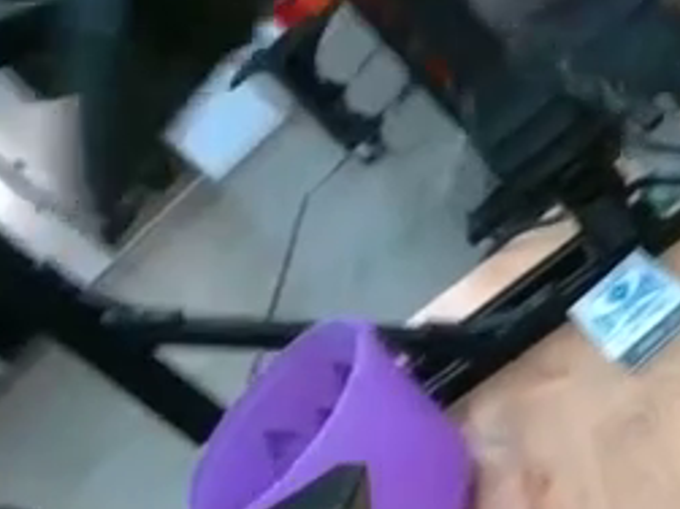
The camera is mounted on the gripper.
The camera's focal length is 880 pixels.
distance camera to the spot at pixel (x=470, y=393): 70 centimeters
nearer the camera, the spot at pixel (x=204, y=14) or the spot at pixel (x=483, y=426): the spot at pixel (x=204, y=14)
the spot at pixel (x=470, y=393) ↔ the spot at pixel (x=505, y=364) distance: 4 centimeters
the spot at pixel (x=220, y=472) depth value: 64 centimeters
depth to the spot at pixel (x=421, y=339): 69 centimeters
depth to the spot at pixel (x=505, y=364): 69 centimeters
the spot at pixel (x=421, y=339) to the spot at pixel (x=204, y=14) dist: 49 centimeters
